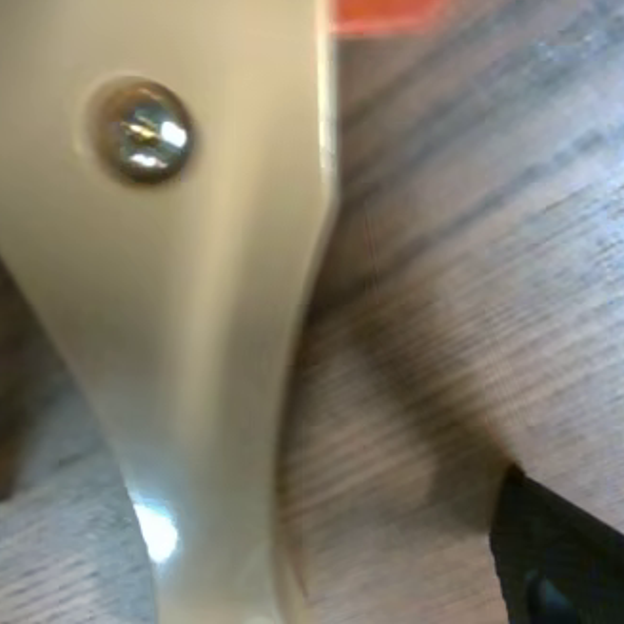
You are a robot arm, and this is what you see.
Operator: At what distance from the camera does the metal screw at (143,134) appear? Roughly is fine.
Robot: 6 cm
Operator: What lateral and vertical jog brings the TCP onto the line toward the metal screw at (143,134)? Roughly is fine.
Robot: left by 1 cm; up by 6 cm
